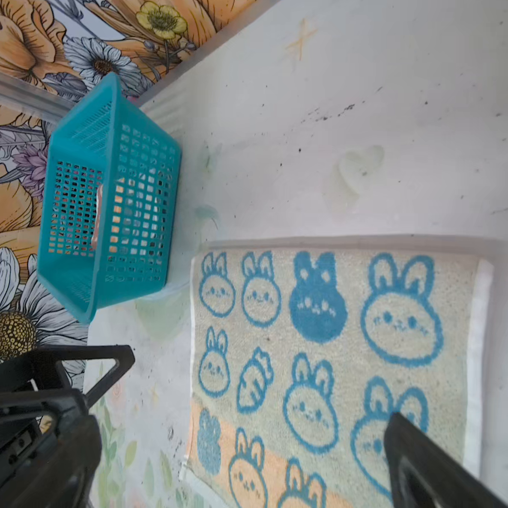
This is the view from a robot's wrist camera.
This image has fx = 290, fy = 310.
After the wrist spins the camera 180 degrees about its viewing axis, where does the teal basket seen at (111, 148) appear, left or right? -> right
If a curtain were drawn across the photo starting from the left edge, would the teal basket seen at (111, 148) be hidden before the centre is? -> yes
